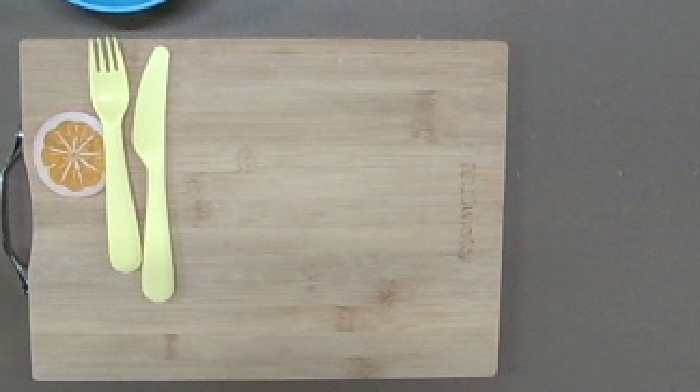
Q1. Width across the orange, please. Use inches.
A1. approx. 1.8 inches

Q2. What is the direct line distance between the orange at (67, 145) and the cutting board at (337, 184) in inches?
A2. approx. 7.2 inches

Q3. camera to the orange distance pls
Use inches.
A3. approx. 21.9 inches

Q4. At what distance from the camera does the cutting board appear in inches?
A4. approx. 22.5 inches

